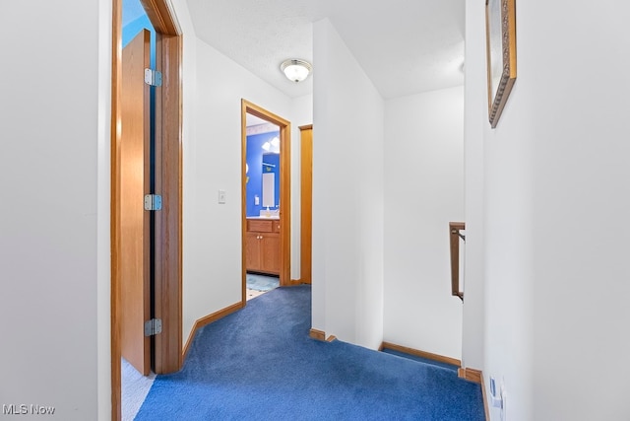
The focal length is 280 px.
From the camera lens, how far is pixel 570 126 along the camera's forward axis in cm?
43

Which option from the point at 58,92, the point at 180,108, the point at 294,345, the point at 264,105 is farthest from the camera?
the point at 264,105

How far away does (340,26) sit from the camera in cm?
224

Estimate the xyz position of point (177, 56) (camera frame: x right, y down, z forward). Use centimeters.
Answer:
(-84, -94, 170)

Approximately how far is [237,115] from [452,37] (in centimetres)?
208

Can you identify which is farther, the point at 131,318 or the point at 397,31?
the point at 397,31

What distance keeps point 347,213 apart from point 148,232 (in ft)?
5.07

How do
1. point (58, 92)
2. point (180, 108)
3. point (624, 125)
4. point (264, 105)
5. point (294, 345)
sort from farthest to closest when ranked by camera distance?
point (264, 105) > point (294, 345) > point (180, 108) > point (58, 92) > point (624, 125)

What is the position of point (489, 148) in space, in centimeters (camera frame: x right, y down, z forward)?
(84, -30, 133)

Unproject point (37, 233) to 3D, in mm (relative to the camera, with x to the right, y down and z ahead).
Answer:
(-722, 59, 721)

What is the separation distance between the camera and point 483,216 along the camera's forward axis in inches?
60.7

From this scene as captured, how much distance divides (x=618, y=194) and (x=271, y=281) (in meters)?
3.91

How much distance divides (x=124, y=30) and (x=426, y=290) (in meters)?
3.96

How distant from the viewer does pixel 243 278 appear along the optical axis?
9.46 ft

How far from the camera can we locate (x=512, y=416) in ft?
2.57

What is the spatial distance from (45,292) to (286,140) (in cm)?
311

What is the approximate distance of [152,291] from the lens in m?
1.69

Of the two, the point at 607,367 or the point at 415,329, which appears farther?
the point at 415,329

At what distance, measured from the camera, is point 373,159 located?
3.26 meters

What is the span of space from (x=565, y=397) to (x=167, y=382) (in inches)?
71.8

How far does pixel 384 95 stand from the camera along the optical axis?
141 inches

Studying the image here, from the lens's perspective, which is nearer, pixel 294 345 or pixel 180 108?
pixel 180 108

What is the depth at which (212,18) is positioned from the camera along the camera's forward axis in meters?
2.15
